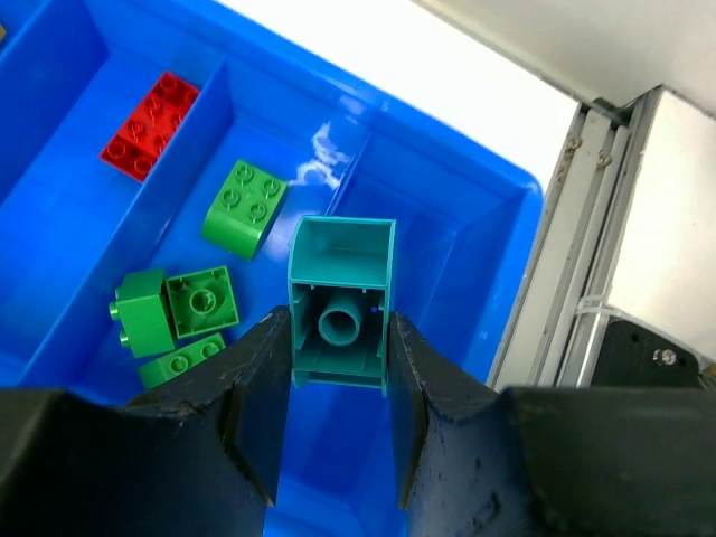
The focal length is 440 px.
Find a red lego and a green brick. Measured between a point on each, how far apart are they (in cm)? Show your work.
Red lego: at (138, 144), depth ≈ 23.5 cm
Green brick: at (242, 212), depth ≈ 24.2 cm
Gap across the image ≈ 6.5 cm
Depth gap = 24.2 − 23.5 = 0.7 cm
Distance = √(gap across the image² + depth gap²) = √(6.5² + 0.7²) = 6.5 cm
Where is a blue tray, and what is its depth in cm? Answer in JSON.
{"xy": [120, 53], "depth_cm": 25.6}
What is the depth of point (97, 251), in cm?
24.1
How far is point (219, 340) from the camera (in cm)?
22.7
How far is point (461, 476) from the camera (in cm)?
5.4
